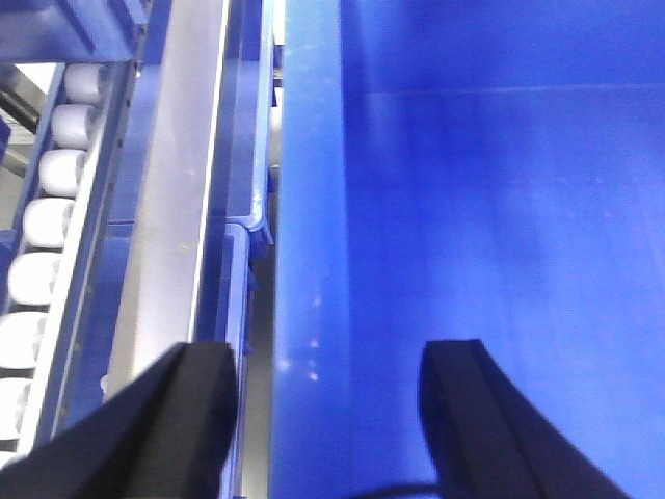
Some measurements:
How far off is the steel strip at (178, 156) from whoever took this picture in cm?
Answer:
29.3
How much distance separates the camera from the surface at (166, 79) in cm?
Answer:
31.7
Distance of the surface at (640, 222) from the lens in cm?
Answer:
29.1
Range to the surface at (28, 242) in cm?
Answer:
30.9
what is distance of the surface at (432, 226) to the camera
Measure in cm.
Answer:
29.4
